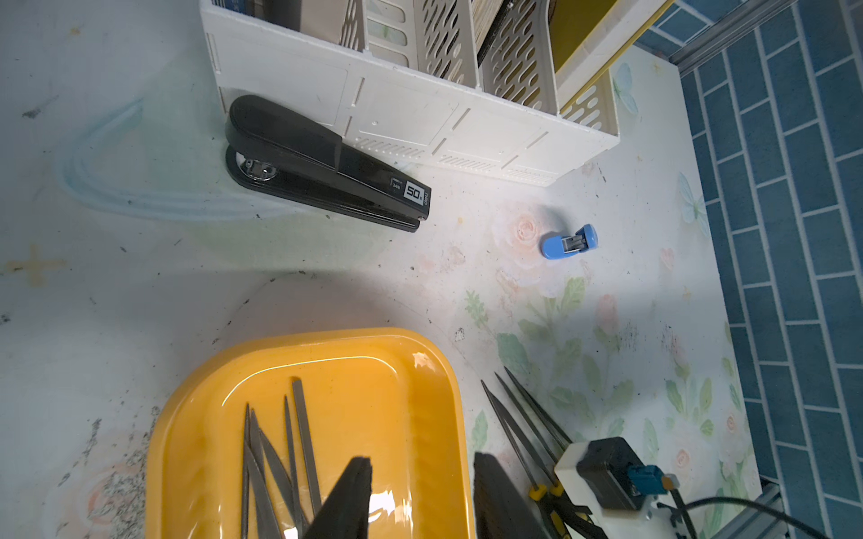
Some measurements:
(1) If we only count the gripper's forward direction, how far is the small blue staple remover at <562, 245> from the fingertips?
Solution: 0.264 meters.
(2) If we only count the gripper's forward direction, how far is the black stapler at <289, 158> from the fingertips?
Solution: 0.142 meters.
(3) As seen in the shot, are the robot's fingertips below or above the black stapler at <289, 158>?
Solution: Below.
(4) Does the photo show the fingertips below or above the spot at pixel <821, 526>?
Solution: Above.
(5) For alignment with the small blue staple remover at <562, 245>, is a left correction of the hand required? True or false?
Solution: False.
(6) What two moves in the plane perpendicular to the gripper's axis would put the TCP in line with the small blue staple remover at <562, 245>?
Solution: 0.159 meters to the right / 0.027 meters down.
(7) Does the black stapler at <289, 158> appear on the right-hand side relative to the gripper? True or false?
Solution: False.
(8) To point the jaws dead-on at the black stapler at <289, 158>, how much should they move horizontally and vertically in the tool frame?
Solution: 0.084 meters to the left / 0.070 meters up.
